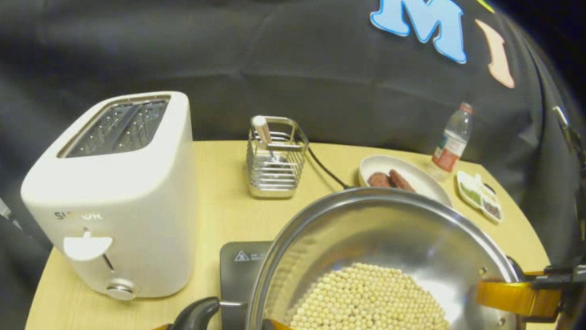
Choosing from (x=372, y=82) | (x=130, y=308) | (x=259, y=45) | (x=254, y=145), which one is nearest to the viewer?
(x=130, y=308)

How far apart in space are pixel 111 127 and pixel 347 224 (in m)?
0.260

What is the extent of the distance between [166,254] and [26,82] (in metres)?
0.510

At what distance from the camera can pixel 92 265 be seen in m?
0.153

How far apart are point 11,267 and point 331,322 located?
0.630m

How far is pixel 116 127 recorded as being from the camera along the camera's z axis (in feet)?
0.697

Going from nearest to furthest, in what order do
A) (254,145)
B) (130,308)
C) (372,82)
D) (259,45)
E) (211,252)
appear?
(130,308)
(211,252)
(254,145)
(259,45)
(372,82)

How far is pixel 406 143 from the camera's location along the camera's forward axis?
69.9 centimetres

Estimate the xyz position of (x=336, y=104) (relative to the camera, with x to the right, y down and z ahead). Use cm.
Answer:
(10.7, -15.8, 57.4)

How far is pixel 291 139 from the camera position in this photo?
0.460 m

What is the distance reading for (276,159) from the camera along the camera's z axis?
38.9 cm

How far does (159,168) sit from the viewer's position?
16.0 centimetres

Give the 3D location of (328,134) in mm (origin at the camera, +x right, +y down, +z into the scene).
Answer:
(89, -85, 616)

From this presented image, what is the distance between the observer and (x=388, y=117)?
2.074 feet

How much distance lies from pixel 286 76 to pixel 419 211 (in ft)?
1.249

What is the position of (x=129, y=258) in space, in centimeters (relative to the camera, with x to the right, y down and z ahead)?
(-12.9, 8.3, 16.1)

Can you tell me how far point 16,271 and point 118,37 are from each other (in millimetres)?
607

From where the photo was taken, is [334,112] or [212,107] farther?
[334,112]

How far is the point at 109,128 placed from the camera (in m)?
0.210

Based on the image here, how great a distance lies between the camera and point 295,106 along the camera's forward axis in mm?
549

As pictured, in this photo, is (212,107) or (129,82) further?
(212,107)

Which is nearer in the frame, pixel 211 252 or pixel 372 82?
pixel 211 252

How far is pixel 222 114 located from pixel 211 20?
0.745 feet
